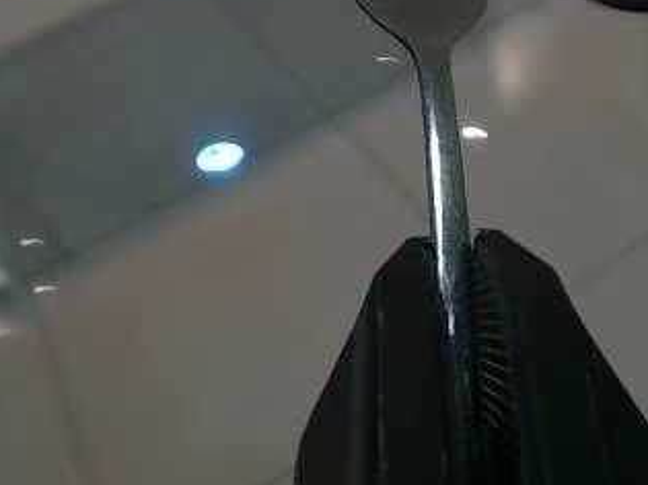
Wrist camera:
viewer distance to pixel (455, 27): 13 cm
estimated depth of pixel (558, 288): 9 cm
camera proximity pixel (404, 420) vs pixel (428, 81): pixel (404, 420)
